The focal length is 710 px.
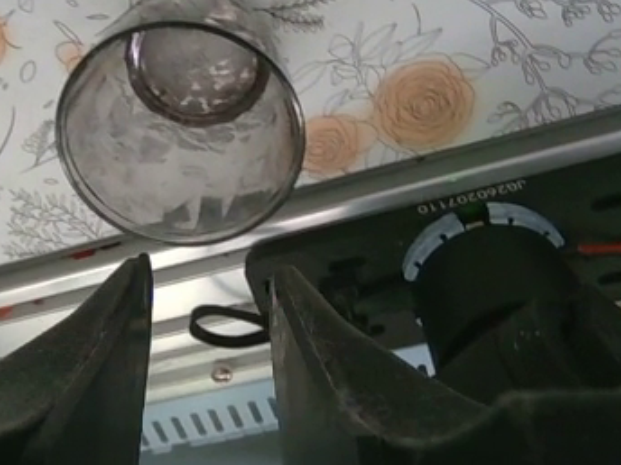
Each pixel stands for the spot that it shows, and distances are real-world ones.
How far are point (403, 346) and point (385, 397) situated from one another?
271mm

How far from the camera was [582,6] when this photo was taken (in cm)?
26.9

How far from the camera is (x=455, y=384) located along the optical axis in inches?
8.72

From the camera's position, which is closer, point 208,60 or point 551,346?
point 551,346

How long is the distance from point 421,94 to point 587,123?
0.227 feet

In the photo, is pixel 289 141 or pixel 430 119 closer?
pixel 289 141

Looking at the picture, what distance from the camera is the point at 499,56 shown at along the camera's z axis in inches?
10.92

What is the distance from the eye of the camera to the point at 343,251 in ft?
1.038

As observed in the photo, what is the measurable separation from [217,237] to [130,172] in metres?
0.047

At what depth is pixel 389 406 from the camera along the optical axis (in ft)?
0.255

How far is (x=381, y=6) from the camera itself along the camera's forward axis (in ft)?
0.863

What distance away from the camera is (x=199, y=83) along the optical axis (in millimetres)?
272

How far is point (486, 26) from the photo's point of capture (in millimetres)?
270

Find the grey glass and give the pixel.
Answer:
(181,137)

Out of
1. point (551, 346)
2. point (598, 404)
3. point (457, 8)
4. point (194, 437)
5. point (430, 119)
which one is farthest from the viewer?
point (194, 437)

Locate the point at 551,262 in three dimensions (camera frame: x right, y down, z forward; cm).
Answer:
(8.9, 1.1, 27.9)

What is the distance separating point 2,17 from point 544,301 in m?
0.214

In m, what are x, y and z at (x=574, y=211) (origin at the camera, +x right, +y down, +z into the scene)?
(0.108, -0.009, 0.308)
